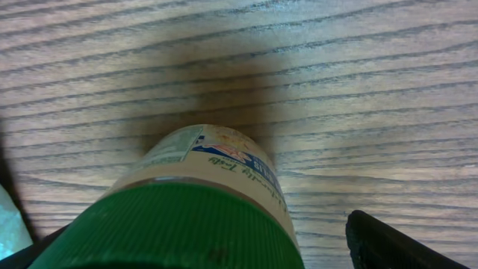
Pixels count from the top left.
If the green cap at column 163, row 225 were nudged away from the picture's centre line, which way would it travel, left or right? Left.
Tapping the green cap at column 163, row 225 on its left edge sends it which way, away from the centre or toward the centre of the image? Toward the centre.
